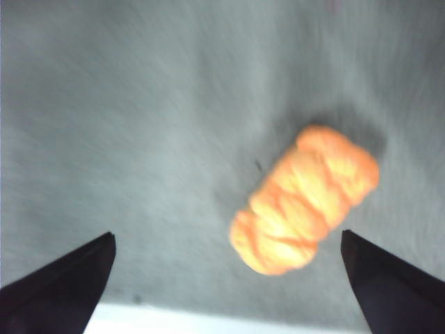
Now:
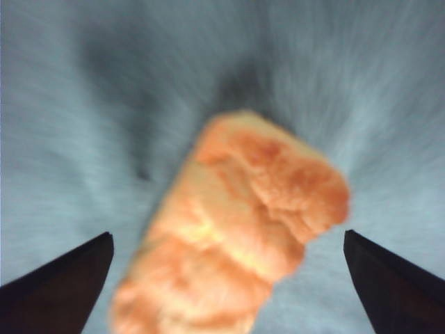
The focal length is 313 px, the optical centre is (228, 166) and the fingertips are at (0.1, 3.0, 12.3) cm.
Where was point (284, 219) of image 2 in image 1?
[341, 181]
